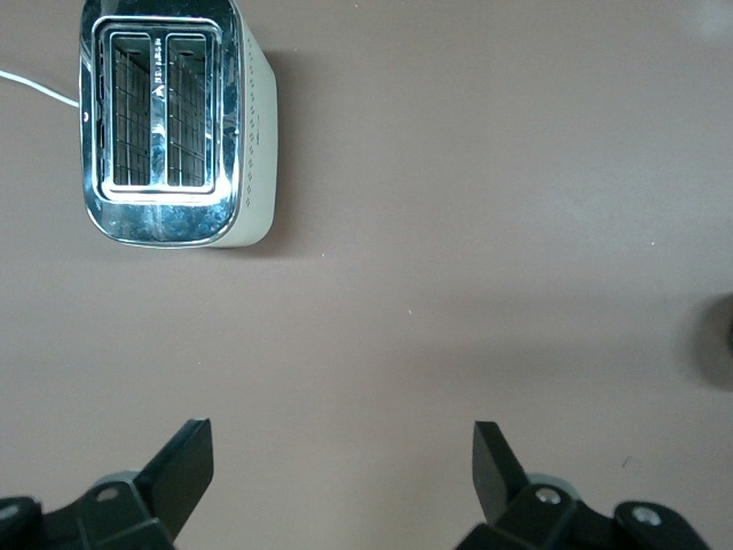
Operator: How far should the end effector advance along its axis to be level with the toaster? I need it in cm. Just the number.
Robot: 29.4
Operator: The toaster, left of the hand or right of it?
Robot: left
